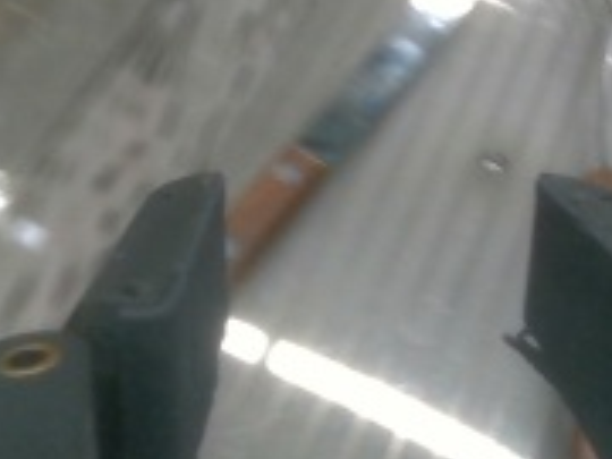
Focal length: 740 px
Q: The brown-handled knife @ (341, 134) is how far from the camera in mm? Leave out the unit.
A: 222
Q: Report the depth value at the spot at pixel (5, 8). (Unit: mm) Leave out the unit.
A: 169
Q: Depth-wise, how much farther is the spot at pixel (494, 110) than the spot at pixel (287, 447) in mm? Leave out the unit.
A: 46
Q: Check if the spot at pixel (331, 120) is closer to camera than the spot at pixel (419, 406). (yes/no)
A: no
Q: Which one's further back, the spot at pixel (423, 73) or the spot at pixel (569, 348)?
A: spot at pixel (423, 73)
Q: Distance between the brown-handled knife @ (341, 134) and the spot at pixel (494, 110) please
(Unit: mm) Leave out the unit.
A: 50
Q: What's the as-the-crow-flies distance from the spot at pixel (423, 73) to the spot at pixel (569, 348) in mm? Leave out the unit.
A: 159
